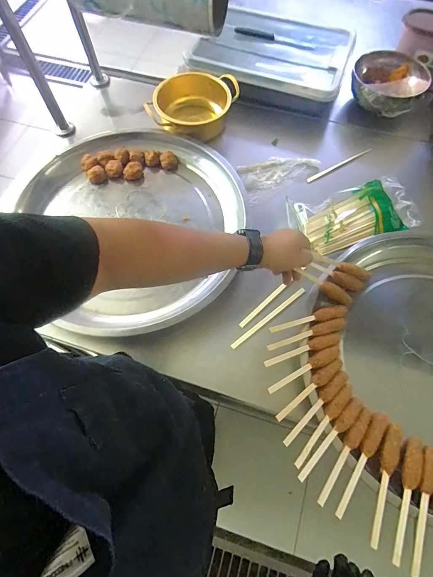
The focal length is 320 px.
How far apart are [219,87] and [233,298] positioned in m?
0.547

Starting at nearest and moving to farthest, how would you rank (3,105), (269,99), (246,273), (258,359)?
1. (258,359)
2. (246,273)
3. (269,99)
4. (3,105)

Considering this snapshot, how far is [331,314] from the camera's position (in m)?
0.572

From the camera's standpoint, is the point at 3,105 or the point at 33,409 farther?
the point at 3,105

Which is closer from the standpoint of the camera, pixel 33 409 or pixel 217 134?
pixel 33 409

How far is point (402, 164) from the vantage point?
0.765 metres

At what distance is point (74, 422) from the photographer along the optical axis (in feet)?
0.775

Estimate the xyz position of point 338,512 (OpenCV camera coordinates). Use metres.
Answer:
(0.163, 0.299, 0.430)

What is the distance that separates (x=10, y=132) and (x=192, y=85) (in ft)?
6.082

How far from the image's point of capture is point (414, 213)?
0.670 metres

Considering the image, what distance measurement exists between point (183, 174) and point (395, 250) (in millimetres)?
481

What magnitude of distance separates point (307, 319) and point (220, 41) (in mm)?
776

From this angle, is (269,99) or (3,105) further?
(3,105)

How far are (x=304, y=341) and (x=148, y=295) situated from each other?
29.9 centimetres

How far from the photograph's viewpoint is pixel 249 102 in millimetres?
805

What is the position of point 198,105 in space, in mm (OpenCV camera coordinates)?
(-47, -467, 819)

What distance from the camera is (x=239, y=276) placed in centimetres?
61.6

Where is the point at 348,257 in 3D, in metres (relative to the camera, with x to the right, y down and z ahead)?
(0.252, -0.058, 0.613)

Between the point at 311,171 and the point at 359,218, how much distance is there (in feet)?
0.527

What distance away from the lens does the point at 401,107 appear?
2.515 ft

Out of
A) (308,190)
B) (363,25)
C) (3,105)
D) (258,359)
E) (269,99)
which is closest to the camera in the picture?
(258,359)

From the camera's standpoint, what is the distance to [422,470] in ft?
1.571

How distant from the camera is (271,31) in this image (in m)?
0.853
